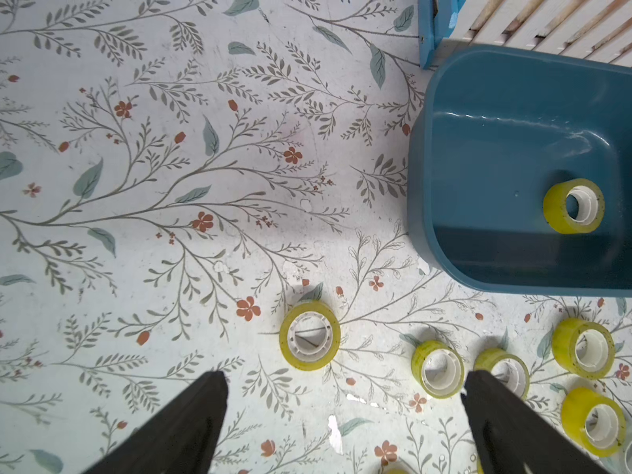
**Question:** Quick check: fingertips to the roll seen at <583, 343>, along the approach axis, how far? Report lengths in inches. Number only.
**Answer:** 4.8

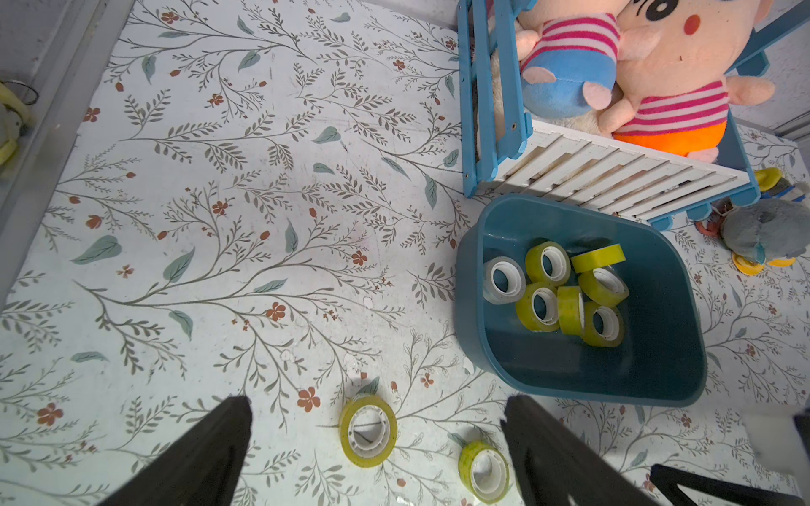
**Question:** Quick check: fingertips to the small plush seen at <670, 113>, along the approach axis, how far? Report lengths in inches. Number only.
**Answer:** 10.4

